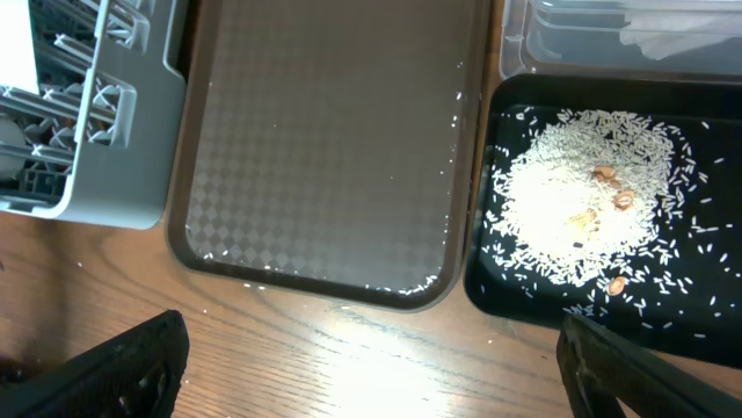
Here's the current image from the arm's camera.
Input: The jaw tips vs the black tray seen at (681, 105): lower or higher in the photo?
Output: The jaw tips are lower in the photo.
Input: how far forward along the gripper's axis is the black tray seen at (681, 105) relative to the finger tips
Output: The black tray seen at (681, 105): 21.7 centimeters.
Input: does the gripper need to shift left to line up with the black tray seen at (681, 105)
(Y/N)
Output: N.
